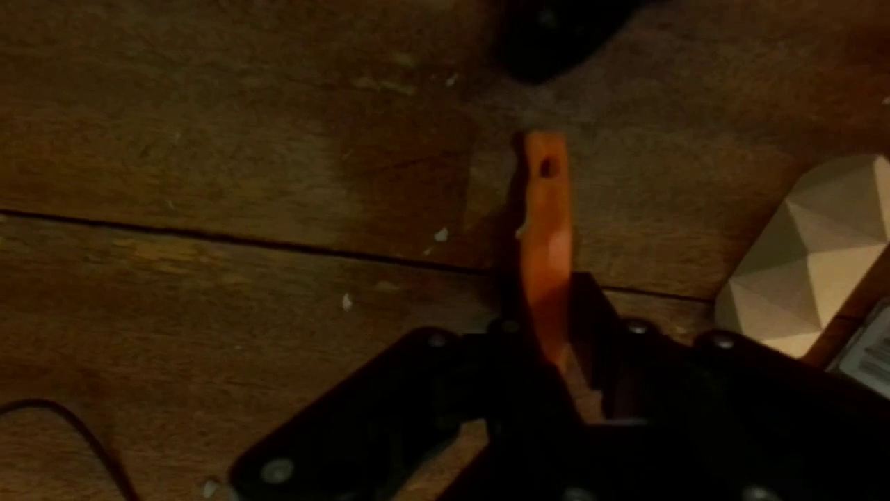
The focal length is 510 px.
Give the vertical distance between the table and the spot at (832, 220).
about 1.7 cm
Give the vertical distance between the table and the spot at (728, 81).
about 0.0 cm
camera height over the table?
about 16.7 cm
